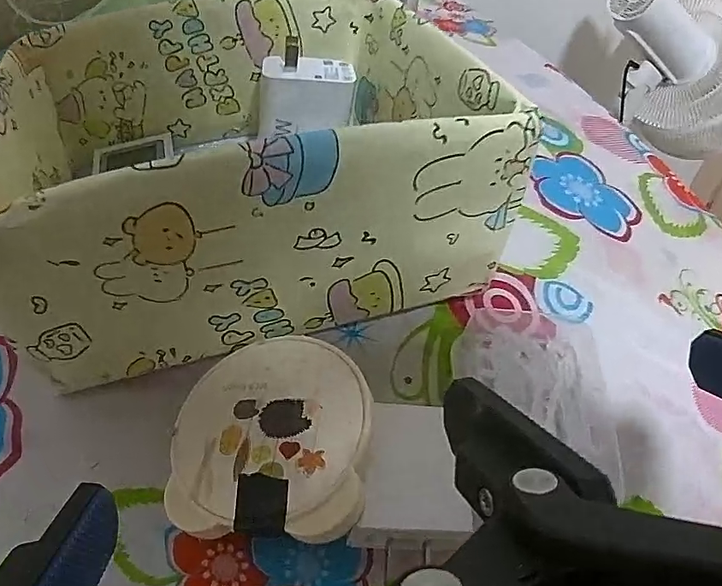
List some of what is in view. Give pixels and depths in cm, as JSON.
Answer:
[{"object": "white charger", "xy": [305, 101], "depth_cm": 25.0}, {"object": "patterned bin", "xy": [241, 255], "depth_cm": 16.0}, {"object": "round cream case", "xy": [271, 435], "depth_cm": 16.8}]

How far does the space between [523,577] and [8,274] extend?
0.146 metres

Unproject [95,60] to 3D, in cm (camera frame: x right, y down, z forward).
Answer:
(-12.9, -12.2, 22.3)

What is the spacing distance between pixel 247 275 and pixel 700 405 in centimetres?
22.5

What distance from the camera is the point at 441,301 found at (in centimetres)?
24.3

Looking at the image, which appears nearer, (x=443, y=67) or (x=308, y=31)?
(x=443, y=67)

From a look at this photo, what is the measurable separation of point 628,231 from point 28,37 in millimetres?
352

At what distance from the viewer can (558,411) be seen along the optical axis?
193 mm

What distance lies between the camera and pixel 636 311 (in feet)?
0.839

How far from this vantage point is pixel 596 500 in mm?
68

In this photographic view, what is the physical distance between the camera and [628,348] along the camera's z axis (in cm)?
23.9

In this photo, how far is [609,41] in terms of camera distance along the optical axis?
2.544ft

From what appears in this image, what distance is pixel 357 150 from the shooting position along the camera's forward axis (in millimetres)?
148

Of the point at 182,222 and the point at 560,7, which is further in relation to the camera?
the point at 560,7

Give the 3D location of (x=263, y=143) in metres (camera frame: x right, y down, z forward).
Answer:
(-0.026, -0.041, 0.138)

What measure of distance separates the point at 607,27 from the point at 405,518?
90.2 cm

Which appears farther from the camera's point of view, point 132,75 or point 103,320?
point 132,75

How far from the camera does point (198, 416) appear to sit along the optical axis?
180 millimetres
